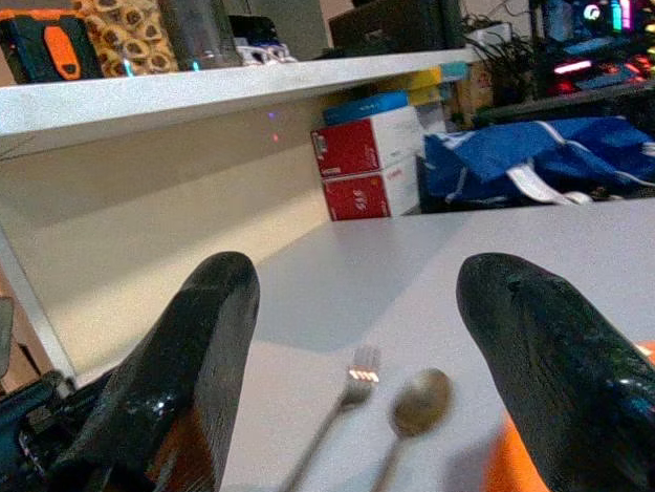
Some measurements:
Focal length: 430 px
Input: If I drew a straight line from the shelf seen at (203, 90) to the fork seen at (351, 389), how long would it be, in meters?
Output: around 0.324 metres
Input: How far is the shelf seen at (203, 90) from where the picture was taken, in meters?
Output: around 0.432 metres
Input: From the camera's point of view, is the surface at (525, 172) or the surface at (352, 425) farther away?
Output: the surface at (525, 172)
